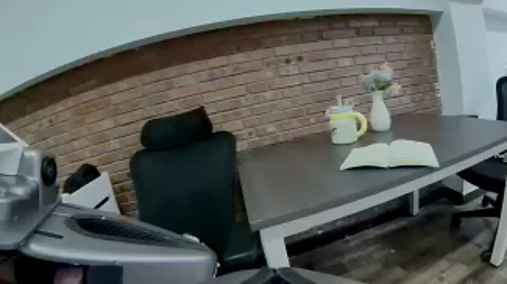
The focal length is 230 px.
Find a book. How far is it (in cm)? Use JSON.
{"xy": [398, 153], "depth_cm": 70.5}
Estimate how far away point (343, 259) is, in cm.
136.5
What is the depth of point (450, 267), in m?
1.064
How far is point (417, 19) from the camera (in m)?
1.436
